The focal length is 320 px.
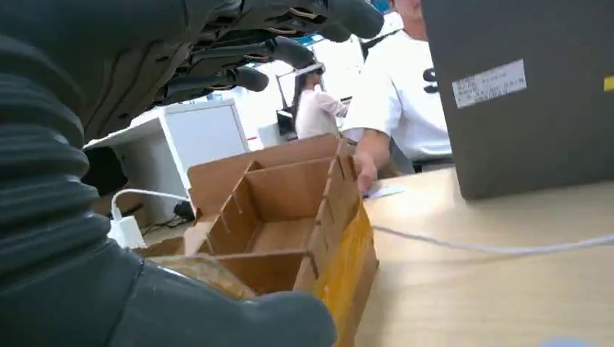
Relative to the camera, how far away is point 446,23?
355mm

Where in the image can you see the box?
(289, 196)
